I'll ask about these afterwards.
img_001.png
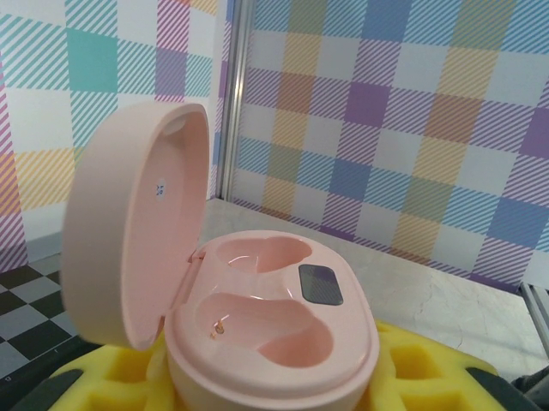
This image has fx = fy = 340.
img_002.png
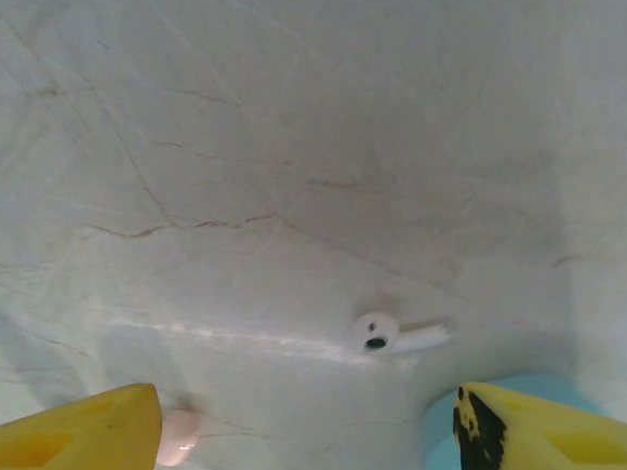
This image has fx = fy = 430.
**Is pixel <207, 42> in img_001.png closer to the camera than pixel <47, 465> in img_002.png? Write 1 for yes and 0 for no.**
0

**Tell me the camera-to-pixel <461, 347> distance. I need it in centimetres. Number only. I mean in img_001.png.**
46.8

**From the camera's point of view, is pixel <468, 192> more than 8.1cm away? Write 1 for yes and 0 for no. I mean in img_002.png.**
1

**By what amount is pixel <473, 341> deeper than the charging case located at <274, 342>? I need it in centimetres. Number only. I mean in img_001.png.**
42.2

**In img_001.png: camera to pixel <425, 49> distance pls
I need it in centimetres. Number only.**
67.4

